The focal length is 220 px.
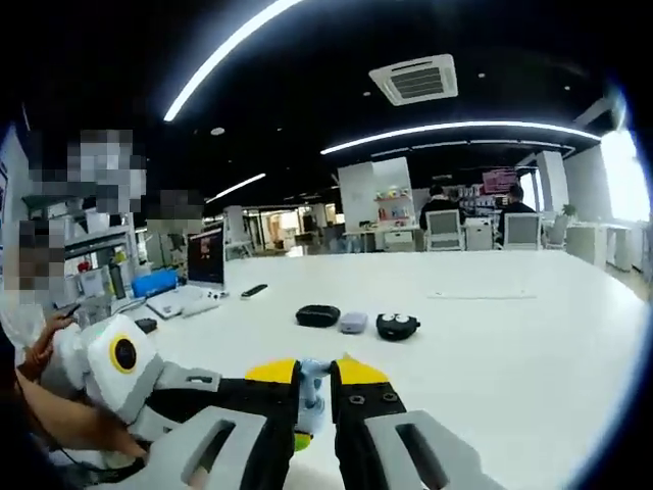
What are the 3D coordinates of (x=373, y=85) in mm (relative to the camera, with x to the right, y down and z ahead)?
(677, -2126, 1931)

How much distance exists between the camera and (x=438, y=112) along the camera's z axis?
7.923ft

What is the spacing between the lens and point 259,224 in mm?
5344

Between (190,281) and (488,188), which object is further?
(488,188)

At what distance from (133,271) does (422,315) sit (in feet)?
7.39

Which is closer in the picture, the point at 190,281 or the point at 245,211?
the point at 190,281

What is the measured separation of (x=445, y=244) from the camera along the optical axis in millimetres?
2242

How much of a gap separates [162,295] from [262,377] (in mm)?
892

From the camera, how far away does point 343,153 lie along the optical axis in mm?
4459

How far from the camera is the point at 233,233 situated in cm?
533.9

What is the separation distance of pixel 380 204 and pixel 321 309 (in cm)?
373.0

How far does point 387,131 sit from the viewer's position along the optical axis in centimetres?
327.0

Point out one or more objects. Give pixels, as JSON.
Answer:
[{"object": "pale earbud", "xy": [311, 393]}]

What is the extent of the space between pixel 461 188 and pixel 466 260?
18.794 feet

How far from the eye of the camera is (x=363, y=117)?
9.246 feet

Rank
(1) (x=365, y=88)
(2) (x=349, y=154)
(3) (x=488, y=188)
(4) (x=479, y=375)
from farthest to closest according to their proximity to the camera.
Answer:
(2) (x=349, y=154), (3) (x=488, y=188), (1) (x=365, y=88), (4) (x=479, y=375)

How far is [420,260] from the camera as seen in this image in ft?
2.66

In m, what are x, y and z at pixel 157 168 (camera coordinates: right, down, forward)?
(-3.090, -1.735, 3.018)
